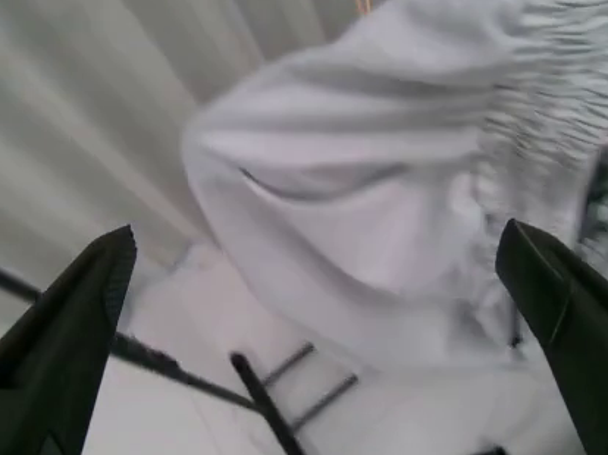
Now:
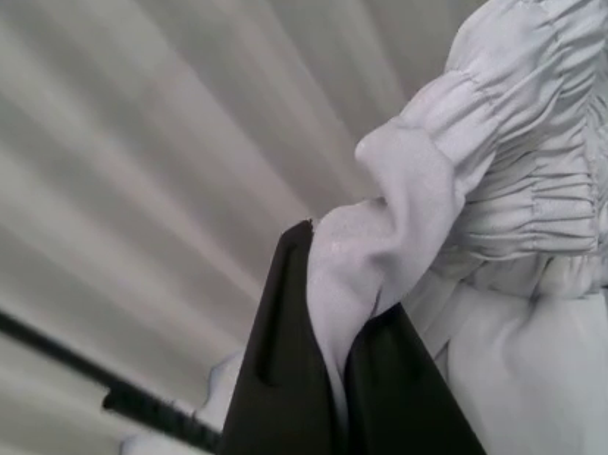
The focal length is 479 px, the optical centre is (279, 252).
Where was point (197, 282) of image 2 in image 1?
[117, 211]
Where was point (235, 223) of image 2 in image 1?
[156, 155]
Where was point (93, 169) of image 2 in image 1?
[7, 95]
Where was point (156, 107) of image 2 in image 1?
[75, 33]
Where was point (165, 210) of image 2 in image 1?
[85, 140]
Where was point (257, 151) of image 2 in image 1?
[180, 84]
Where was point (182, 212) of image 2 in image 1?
[103, 142]
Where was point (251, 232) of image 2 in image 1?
[172, 163]
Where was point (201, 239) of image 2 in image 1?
[122, 170]
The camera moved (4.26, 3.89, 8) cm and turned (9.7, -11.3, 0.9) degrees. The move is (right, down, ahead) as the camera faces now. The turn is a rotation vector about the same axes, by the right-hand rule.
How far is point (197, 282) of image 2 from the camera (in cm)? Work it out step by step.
In image 1: (117, 211)
Lens distortion: small
With the camera's turn undone = (117, 211) rotated by (-9.7, 11.3, -0.9) degrees = (217, 294)
Shift in x = 217 − 197 = 20 px
Pixels from centre = 217 − 279 = -62 px
Depth = (focal length × move right − pixels from centre × move ahead) / shift = (479 × 4.26 − (-62) × 8) / 20 = (2040.54 − (-496)) / 20 = 2536.54 / 20 = 126.8 cm
